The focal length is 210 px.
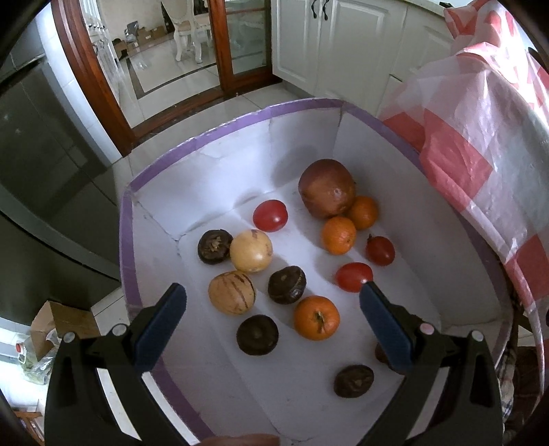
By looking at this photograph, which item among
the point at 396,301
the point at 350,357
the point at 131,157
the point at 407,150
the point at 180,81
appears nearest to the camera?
the point at 407,150

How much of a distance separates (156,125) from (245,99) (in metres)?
0.578

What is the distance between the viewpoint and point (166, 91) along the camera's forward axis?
50.08 inches

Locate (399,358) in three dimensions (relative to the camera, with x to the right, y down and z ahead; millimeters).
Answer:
(48, 50, 58)

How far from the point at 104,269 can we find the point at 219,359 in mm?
675

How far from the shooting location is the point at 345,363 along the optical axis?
0.176 metres

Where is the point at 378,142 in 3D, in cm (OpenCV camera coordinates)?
(10.5, -8.4, 18.3)

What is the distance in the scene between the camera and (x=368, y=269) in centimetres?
19.7

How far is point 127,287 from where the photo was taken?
103mm

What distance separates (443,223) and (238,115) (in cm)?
114.5

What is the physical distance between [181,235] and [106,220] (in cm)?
74.3

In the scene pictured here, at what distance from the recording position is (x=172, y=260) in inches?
7.68

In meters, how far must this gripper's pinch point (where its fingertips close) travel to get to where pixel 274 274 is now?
0.078

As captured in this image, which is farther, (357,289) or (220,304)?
(357,289)

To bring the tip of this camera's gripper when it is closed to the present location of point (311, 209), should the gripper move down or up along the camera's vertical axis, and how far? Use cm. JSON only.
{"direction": "up", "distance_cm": 5.3}

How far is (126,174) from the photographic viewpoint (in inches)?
35.25

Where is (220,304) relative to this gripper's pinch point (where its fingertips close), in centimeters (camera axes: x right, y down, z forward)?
(-4.8, 3.5, 4.4)

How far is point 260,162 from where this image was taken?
22.2 cm

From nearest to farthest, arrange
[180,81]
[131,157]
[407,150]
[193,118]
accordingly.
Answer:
[407,150], [131,157], [193,118], [180,81]

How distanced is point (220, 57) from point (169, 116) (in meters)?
0.496

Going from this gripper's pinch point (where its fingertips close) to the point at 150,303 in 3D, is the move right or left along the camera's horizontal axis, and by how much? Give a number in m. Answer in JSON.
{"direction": "left", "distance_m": 0.085}

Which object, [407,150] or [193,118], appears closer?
[407,150]

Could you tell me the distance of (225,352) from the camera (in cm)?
18.3

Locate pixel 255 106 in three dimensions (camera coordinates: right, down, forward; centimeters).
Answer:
(-11.0, -68.8, 108.3)

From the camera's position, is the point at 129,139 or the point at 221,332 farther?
the point at 129,139

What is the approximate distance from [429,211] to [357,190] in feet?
0.337

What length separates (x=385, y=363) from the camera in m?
0.171
